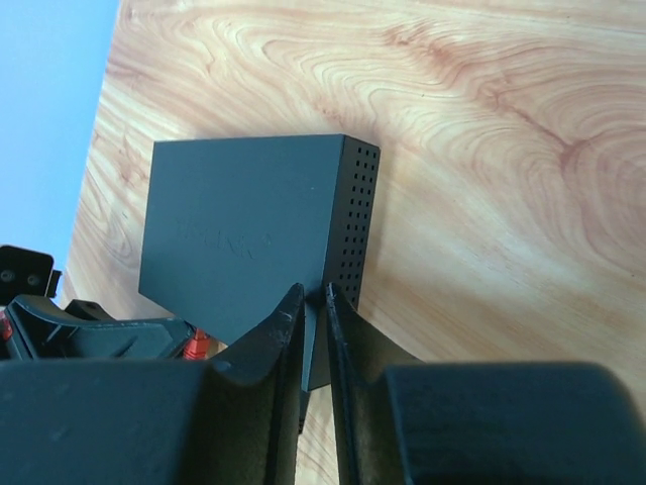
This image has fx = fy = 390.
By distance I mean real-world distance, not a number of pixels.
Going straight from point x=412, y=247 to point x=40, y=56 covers 17.4 inches.
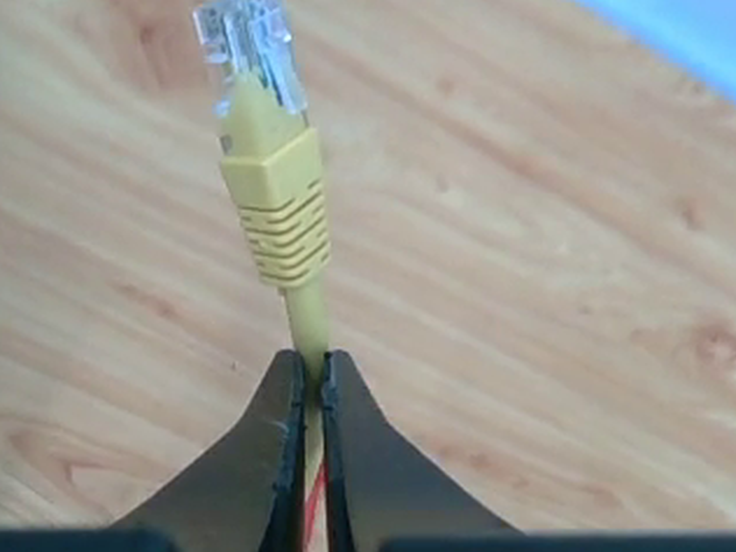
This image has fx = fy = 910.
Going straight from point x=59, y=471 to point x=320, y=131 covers 7.0 inches.
